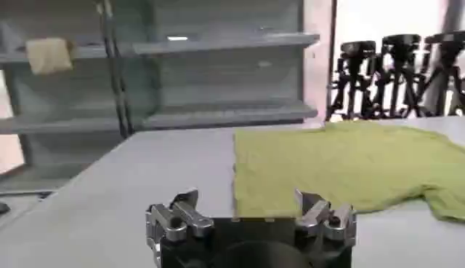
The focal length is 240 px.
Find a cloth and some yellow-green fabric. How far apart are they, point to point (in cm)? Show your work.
Cloth: at (47, 50), depth ≈ 113.7 cm
Yellow-green fabric: at (372, 164), depth ≈ 46.2 cm
Difference in the image plane ≈ 124.8 cm
Depth difference = 113.7 - 46.2 = 67.5 cm
Straight-line distance = √(difference in the image plane² + depth difference²) = √(124.8² + 67.5²) = 141.9 cm
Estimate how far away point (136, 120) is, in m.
1.195
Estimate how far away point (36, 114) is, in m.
1.520
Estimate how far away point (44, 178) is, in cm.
147.8
